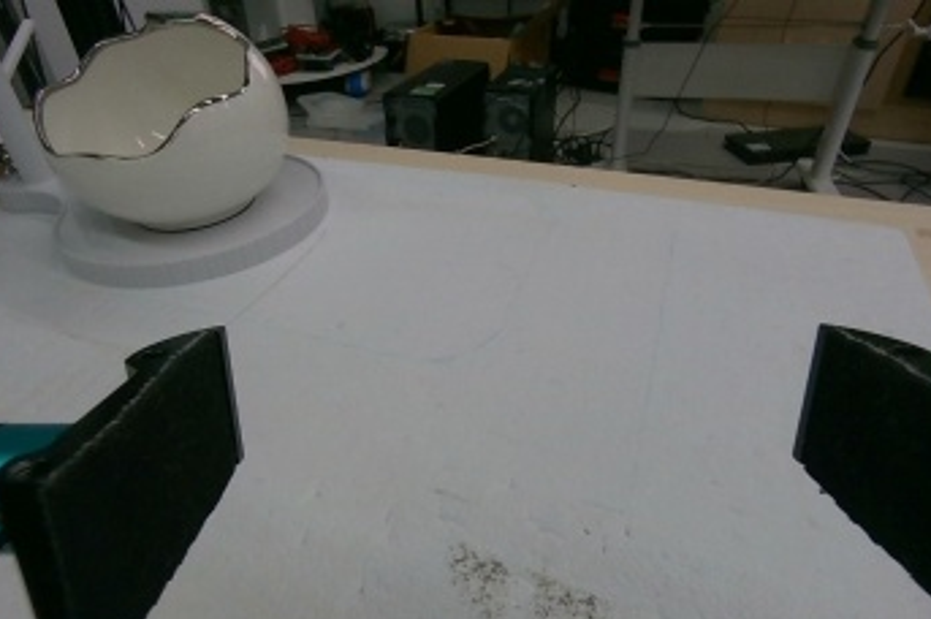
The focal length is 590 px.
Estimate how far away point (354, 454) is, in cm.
22.7
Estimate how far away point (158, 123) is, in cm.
38.1
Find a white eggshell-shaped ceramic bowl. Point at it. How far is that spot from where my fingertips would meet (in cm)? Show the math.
Where the fingertips would meet: pixel (499, 359), depth ≈ 11.2 cm
White eggshell-shaped ceramic bowl: pixel (142, 93), depth ≈ 37.1 cm
Forward = object depth − fingertip depth = 37.1 − 11.2 = 25.9 cm
Right of the fingertips ≈ -20.5 cm
Down from the fingertips ≈ -15.3 cm
Total distance = √(forward² + right² + down²) = √(25.9² + (-20.5)² + (-15.3)²) = 36.4 cm
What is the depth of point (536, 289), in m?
0.31
